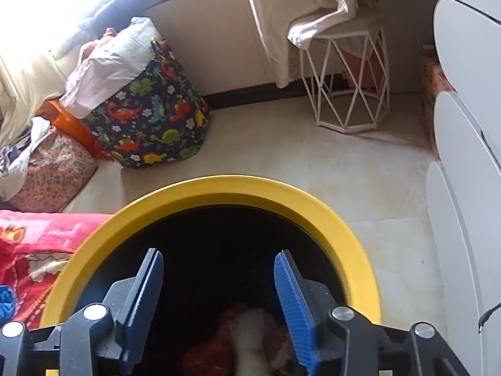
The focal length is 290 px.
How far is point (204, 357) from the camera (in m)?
0.341
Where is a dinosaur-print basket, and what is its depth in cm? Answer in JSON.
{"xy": [154, 119], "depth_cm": 111.3}
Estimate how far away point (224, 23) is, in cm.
113.7
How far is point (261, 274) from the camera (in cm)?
30.2
